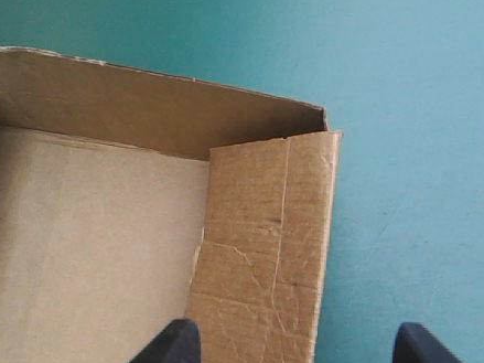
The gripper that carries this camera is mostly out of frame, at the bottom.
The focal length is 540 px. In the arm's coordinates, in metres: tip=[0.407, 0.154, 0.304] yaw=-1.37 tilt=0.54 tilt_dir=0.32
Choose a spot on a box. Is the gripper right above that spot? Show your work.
Box: at (144, 199)
Spot straight below the gripper: (316, 329)
Offset right in the picture ≈ -0.109 m
Offset up in the picture ≈ 0.080 m
Picture right, in the arm's axes = (cos(yaw), sin(yaw)) = (cos(-1.37), sin(-1.37)) = (0.199, -0.980)
Picture up, in the arm's axes = (-sin(yaw), cos(yaw)) = (0.980, 0.199)
Move = offset right · picture right + offset up · picture up = -0.109 · (0.199, -0.980) + 0.080 · (0.980, 0.199) = (0.057, 0.123) m
New position = tip + move = (0.407, 0.154) + (0.057, 0.123) = (0.464, 0.277) m
Length of the move = √(0.057² + 0.123²) = 0.136 m
Lined up (within 0.02 m)? 0.136 ≥ 0.02, so no
